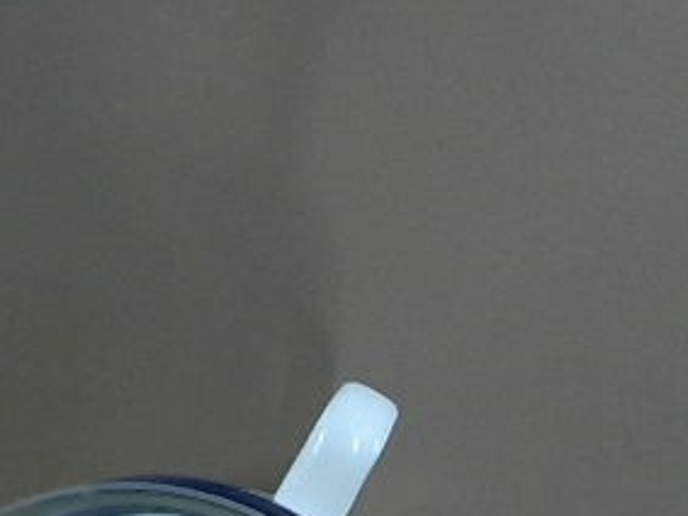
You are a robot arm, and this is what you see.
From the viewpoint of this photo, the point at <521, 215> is 0.343 m away.
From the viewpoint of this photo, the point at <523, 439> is 0.332 m away.
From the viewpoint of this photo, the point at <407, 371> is 0.336 m away.
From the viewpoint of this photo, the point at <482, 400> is 0.334 m away.
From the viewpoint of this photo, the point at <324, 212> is 0.344 m away.
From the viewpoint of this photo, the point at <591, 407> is 0.334 m away.
